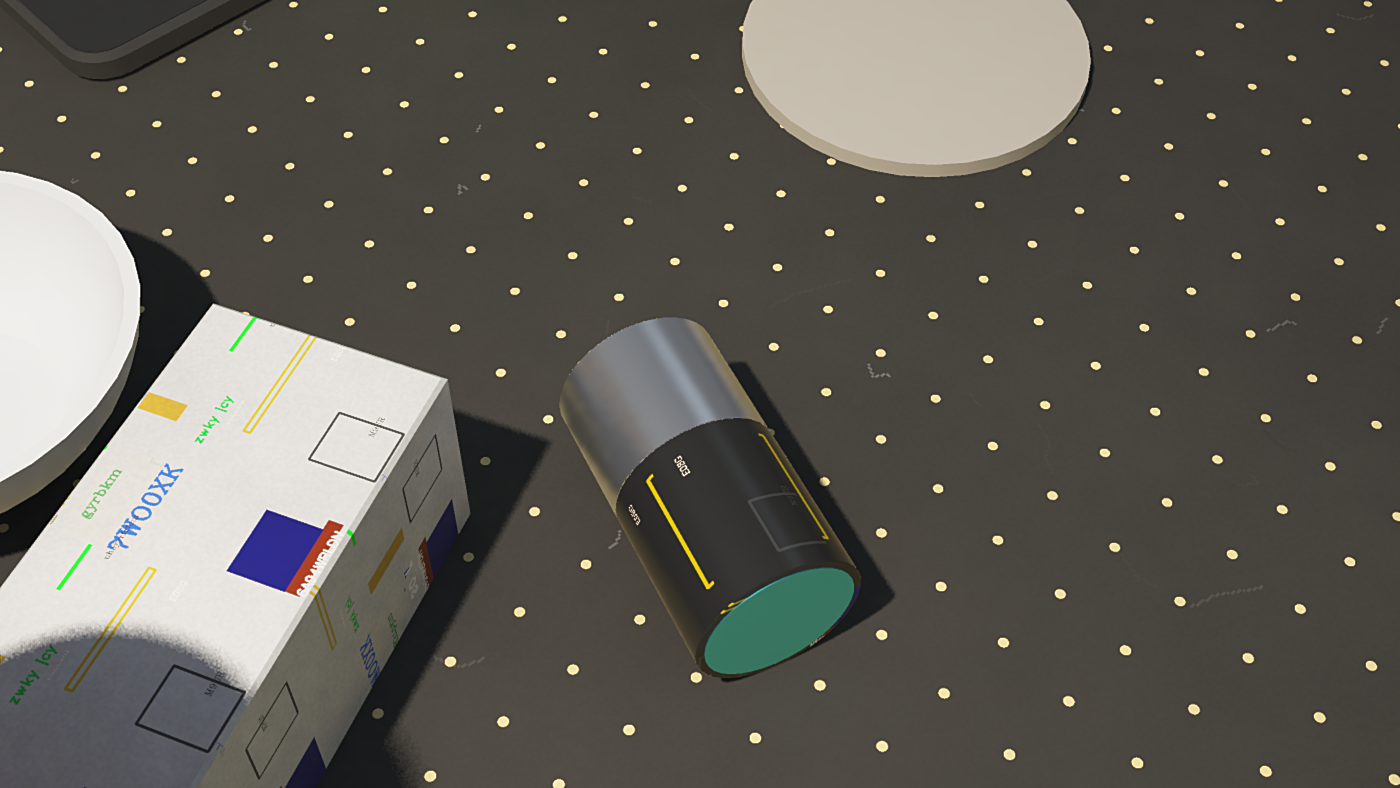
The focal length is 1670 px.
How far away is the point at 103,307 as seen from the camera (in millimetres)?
335

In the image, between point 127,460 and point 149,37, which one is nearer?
point 127,460

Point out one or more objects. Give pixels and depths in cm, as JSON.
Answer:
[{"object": "battery", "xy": [707, 498], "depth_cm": 29.1}]

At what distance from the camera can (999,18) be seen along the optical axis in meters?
0.414

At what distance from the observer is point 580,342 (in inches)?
13.92

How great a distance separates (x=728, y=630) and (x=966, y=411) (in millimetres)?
84

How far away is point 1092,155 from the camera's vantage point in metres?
0.391

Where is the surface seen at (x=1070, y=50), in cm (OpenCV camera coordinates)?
(9.0, -8.4, 40.7)

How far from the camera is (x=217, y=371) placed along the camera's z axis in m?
0.291

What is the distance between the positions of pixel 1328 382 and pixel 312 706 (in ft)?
0.710

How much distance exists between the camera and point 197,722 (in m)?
0.250

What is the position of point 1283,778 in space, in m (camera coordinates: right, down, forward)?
(0.103, 0.068, 0.295)

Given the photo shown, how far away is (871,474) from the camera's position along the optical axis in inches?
13.14

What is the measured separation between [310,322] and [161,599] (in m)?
0.104

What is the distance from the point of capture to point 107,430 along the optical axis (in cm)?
33.8

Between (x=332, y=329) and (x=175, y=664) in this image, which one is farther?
(x=332, y=329)

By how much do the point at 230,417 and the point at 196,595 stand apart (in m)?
0.035

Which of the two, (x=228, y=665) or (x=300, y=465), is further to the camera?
(x=300, y=465)
